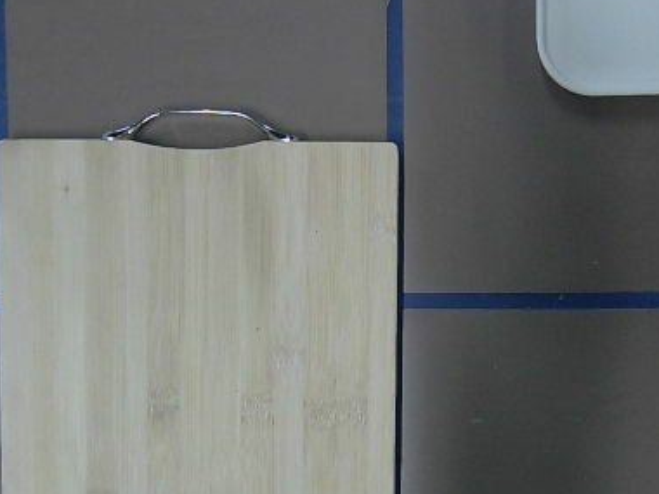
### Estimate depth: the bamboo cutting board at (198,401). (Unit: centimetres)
Around 49.1 centimetres

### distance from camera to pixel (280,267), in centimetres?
Around 48.8 centimetres

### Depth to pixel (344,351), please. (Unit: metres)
Around 0.483 metres

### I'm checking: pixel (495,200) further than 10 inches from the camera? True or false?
True

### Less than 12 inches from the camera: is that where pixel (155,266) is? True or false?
False

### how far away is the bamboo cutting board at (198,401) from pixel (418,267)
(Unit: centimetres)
Around 15.7 centimetres

